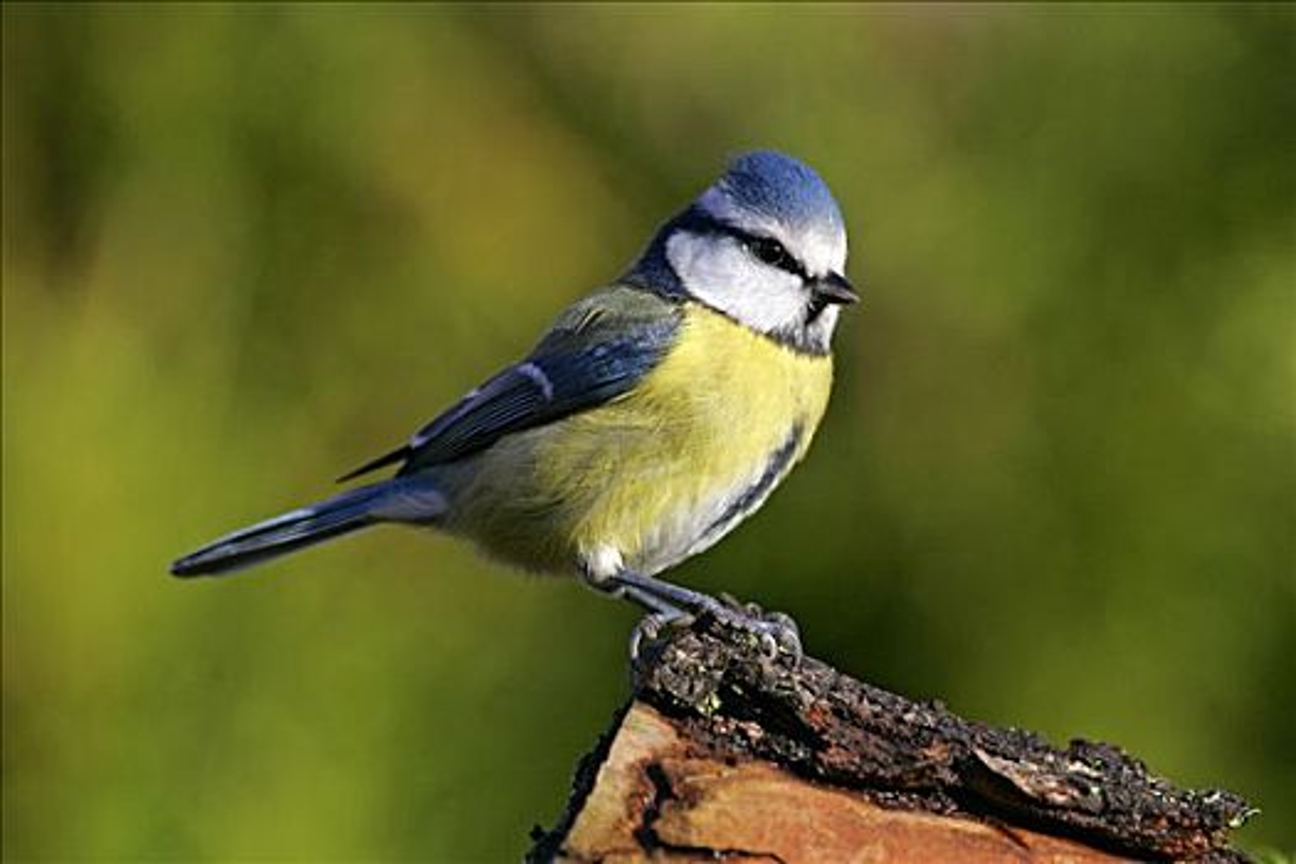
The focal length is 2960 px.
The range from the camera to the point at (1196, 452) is 48.1 cm.
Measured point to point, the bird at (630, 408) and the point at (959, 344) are 7.0 cm apart.
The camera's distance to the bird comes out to 45.5 cm.
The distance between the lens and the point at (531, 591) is 48.0 cm.
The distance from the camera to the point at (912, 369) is 49.7 cm.
